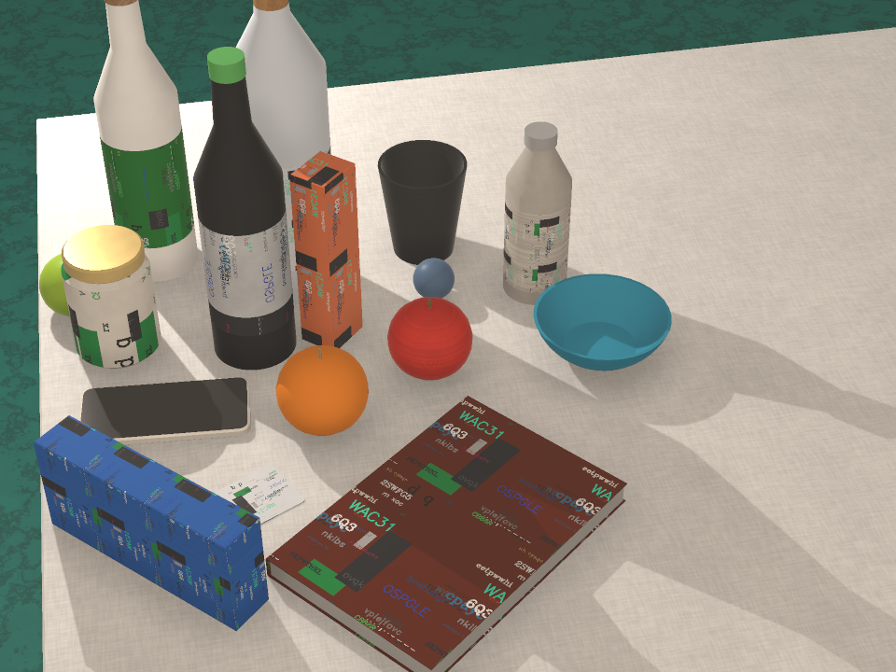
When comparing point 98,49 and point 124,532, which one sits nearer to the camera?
point 124,532

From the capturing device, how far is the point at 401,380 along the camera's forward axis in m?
1.410

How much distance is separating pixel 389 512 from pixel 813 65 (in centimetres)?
88.8

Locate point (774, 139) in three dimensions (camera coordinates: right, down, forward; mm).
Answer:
(359, -216, 1720)

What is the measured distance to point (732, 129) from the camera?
173.6cm

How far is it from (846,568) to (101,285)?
0.668 meters

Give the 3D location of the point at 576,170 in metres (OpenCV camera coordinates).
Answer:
(0.137, -0.177, 1.673)

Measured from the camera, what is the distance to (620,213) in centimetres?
161.1

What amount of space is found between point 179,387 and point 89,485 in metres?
0.206

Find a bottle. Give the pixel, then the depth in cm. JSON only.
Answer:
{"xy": [537, 217], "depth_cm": 142.9}

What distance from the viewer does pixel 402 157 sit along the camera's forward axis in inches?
60.49

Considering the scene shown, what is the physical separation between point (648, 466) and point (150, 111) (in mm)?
544

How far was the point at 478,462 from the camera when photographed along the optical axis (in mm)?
1298

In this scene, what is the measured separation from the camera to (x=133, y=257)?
1.365 meters

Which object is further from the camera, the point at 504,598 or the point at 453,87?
the point at 453,87

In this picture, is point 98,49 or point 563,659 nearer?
point 563,659

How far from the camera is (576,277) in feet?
4.802

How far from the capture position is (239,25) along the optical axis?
11.020 ft
